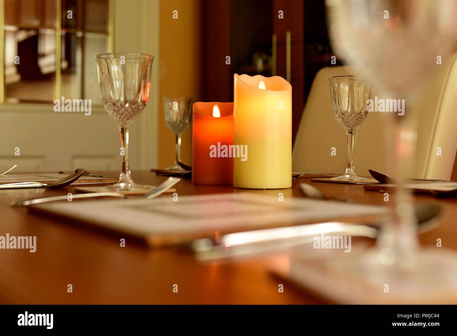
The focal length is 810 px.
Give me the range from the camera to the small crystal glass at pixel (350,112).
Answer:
~118.2 centimeters
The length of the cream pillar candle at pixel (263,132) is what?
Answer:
~14.2 centimeters
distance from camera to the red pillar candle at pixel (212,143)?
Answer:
~113.5 centimeters
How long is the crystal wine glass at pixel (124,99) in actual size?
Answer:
~17.1 centimeters
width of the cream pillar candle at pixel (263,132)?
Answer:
~7.2 centimeters
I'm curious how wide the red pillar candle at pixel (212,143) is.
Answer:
~5.7 centimeters
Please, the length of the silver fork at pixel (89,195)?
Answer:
~19.2 centimeters
